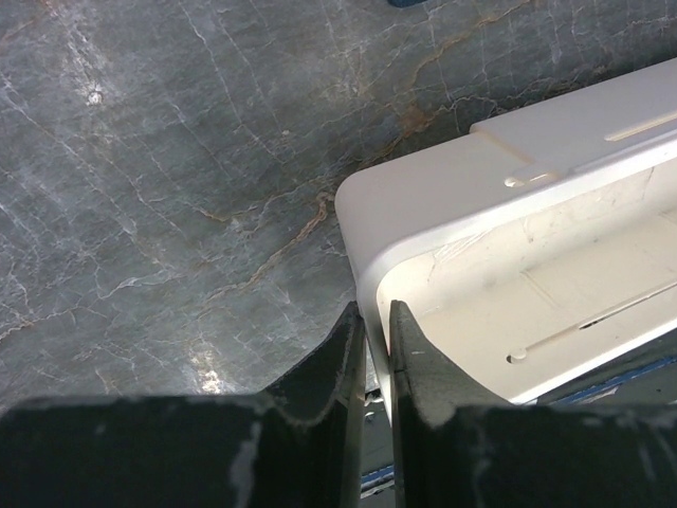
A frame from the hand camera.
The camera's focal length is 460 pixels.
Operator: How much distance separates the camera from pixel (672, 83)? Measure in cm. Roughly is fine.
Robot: 15 cm, roughly.
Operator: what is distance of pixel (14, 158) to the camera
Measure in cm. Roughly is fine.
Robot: 15 cm, roughly.
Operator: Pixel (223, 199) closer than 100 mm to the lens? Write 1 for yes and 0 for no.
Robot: 0
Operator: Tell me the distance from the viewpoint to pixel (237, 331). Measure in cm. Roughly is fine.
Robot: 20 cm, roughly.
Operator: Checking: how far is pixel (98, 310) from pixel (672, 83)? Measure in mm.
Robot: That's roughly 226 mm.
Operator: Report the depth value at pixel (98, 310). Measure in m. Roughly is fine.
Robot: That's 0.18 m.
